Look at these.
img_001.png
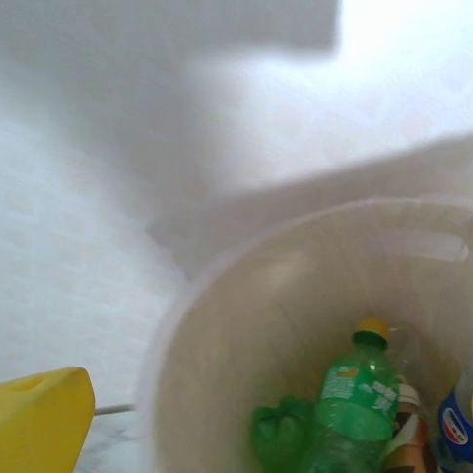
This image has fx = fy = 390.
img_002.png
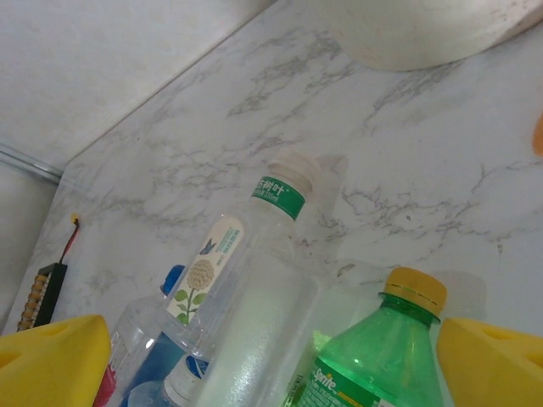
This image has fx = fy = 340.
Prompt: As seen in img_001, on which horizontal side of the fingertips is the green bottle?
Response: right

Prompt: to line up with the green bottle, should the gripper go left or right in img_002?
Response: right

